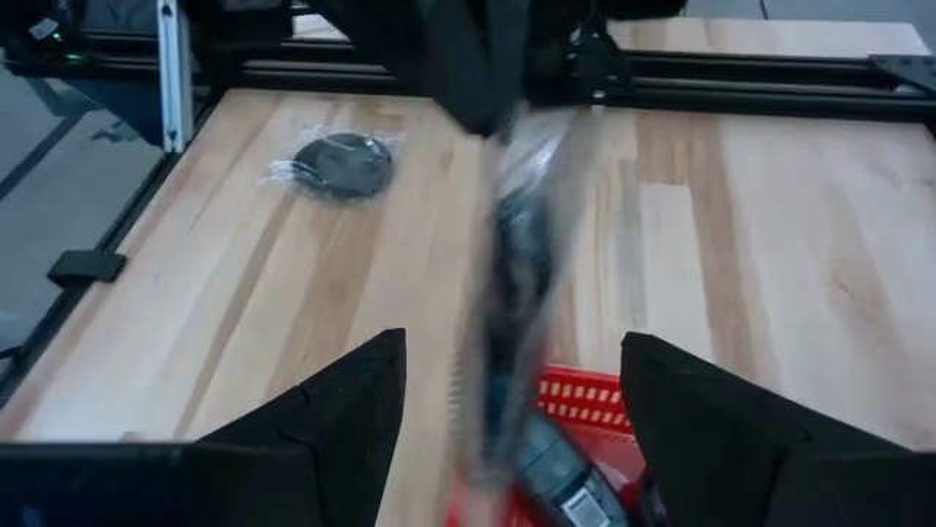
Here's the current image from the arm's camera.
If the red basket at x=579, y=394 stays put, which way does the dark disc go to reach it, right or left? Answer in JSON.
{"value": "right"}

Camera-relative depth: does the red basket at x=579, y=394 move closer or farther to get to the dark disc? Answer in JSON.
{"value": "farther"}

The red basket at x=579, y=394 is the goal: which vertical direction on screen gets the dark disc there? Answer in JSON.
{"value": "down"}

